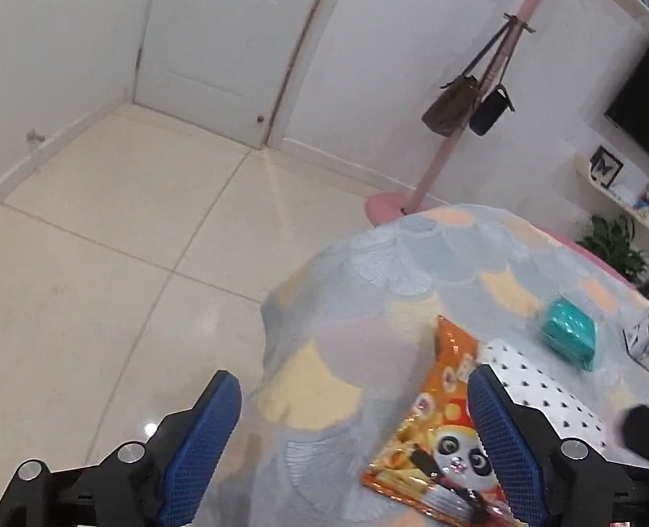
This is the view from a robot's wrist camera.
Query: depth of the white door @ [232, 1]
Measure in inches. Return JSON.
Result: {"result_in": 50.6}
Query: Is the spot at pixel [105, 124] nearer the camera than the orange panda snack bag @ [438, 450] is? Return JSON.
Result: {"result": false}
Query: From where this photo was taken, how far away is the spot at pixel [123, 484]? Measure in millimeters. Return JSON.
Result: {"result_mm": 61}
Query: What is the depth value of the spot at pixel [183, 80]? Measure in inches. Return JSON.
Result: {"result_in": 61.0}
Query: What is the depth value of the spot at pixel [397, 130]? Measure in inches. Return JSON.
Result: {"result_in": 63.3}
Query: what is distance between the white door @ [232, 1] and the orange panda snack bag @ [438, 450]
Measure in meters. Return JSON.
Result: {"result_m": 1.681}
